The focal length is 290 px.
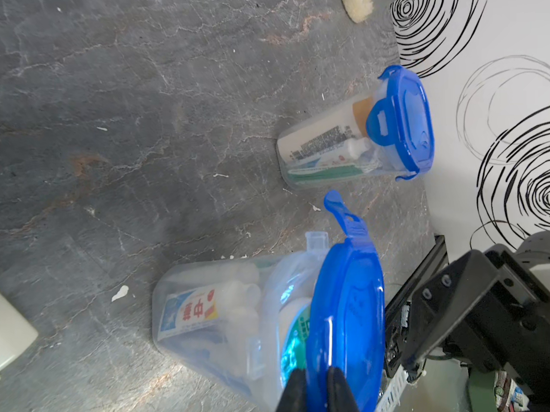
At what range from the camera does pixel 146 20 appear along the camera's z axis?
0.244 metres

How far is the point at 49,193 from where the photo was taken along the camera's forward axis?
0.191 m

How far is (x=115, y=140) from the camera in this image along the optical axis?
0.219 m

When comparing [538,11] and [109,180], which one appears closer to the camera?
[109,180]

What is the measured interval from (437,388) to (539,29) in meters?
0.680

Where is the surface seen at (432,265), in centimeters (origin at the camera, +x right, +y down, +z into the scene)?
(35.4, 12.5, 60.0)

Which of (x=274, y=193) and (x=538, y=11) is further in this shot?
(x=538, y=11)

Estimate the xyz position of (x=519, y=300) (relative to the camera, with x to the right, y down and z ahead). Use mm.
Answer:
(161, 59, 167)

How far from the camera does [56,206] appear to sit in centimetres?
19.3

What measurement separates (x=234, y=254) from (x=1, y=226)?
14.7 centimetres

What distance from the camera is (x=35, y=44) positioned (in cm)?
19.6

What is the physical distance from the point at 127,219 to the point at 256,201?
0.379 ft

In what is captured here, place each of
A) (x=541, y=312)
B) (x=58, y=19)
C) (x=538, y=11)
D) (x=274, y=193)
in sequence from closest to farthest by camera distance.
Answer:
(x=541, y=312) → (x=58, y=19) → (x=274, y=193) → (x=538, y=11)

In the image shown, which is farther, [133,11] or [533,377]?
[133,11]

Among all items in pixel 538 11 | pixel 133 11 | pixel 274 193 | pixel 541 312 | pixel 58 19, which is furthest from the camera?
pixel 538 11

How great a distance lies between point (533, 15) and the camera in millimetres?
485

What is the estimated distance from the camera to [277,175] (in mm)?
320

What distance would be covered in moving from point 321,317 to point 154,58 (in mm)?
233

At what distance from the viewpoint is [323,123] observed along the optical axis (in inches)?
10.76

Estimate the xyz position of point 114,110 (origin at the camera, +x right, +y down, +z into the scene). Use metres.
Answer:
(-0.109, -0.062, 0.221)

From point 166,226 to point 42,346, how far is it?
0.093m

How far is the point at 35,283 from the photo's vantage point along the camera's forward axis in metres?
0.182

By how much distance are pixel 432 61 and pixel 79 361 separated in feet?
2.480
